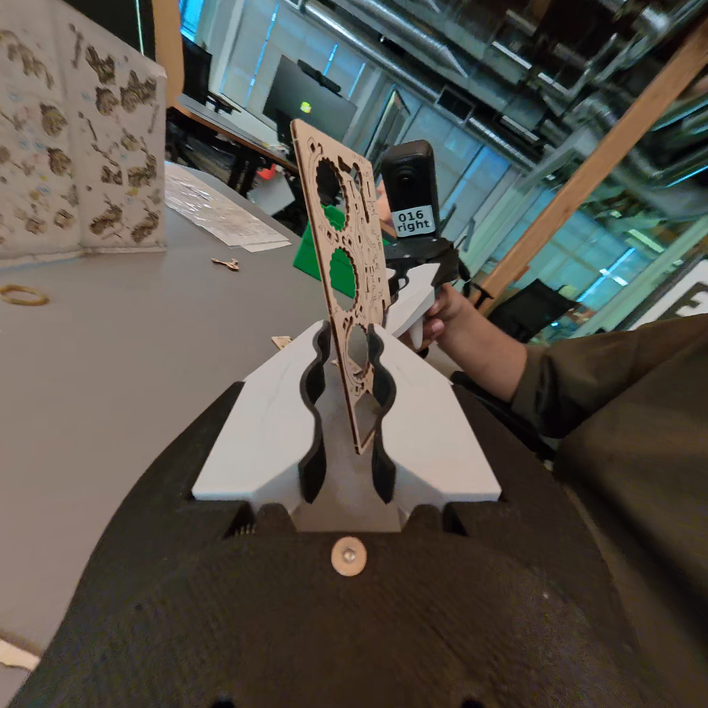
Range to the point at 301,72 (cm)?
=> 462.7 cm
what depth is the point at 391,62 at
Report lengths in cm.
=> 490.5 cm
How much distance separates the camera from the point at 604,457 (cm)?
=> 29.4 cm
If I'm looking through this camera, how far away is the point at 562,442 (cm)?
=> 35.7 cm
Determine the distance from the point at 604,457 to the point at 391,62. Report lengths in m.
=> 6.746 m
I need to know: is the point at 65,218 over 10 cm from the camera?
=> yes
